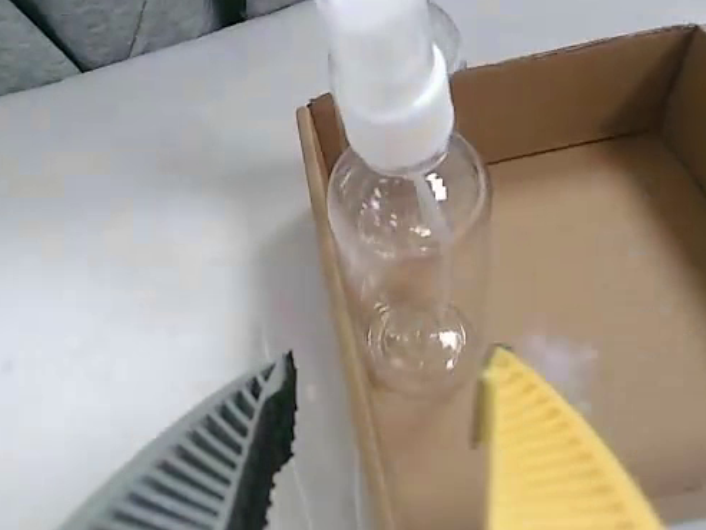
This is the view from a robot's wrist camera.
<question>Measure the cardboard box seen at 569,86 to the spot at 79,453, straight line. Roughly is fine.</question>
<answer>Around 25 centimeters</answer>
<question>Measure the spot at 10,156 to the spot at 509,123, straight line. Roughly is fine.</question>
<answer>Around 27 centimeters</answer>
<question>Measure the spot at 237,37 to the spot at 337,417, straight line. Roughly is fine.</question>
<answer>Around 25 centimeters</answer>
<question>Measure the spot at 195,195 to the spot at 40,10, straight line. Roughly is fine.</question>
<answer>Around 15 centimeters</answer>
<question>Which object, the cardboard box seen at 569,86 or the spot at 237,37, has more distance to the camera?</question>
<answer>The spot at 237,37</answer>
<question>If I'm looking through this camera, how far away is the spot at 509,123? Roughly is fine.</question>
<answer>Around 29 centimeters</answer>
